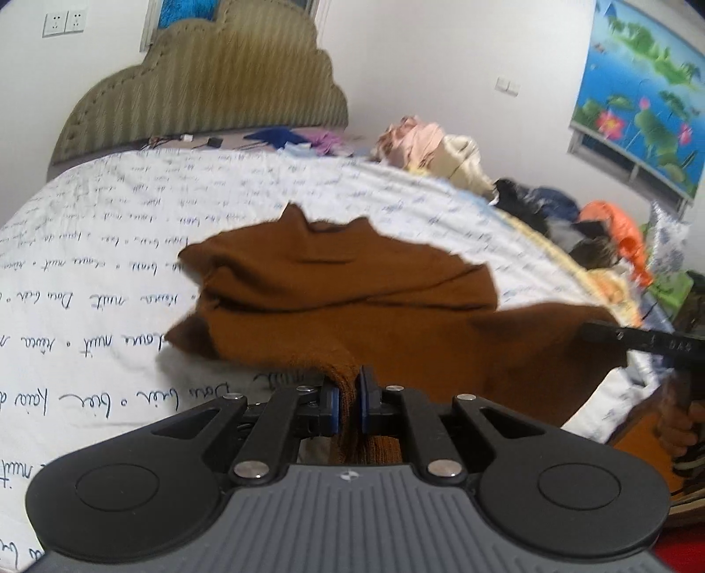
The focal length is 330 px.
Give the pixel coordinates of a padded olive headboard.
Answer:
(212, 84)

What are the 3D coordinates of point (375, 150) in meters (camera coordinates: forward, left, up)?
(1.526, -0.133, 0.710)

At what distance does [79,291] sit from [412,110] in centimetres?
248.3

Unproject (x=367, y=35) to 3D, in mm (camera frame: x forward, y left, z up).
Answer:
(2027, -153, 2039)

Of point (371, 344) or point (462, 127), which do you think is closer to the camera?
point (371, 344)

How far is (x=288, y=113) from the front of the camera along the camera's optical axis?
1749 millimetres

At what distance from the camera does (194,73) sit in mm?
1065

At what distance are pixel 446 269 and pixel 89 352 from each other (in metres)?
0.472

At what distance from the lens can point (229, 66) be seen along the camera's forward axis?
1203 millimetres

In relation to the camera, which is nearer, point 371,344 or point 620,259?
point 371,344

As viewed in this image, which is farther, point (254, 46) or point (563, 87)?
point (563, 87)

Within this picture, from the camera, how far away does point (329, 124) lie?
7.234ft

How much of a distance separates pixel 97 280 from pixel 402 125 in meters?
1.424

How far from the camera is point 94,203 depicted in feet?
1.373

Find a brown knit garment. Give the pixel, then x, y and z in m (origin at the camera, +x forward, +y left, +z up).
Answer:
(353, 291), at (0.388, -0.006, 0.002)

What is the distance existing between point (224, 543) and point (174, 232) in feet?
1.540

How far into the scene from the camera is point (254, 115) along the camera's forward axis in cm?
151.7

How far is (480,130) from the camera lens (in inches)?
80.20

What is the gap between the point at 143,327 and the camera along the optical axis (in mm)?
272
